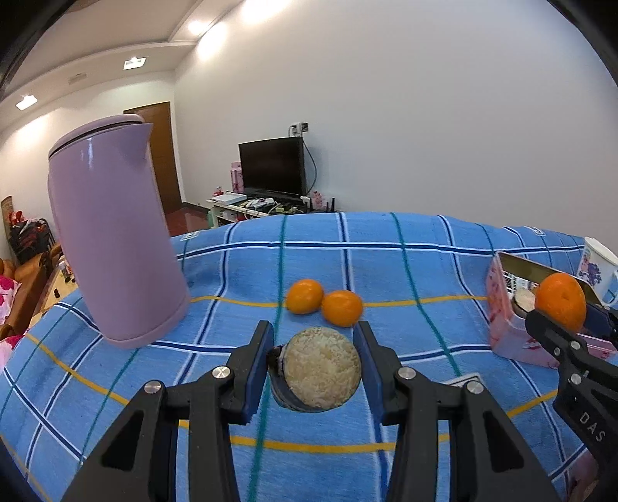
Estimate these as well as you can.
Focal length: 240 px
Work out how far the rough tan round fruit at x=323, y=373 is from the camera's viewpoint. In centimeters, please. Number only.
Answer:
8.4
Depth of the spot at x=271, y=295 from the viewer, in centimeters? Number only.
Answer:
26.8
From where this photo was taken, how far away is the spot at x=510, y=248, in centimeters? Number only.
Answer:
27.6
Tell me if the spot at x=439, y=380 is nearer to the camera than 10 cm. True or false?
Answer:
false
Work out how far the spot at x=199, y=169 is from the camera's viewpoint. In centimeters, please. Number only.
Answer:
304.2
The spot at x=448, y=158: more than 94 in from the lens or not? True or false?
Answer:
false
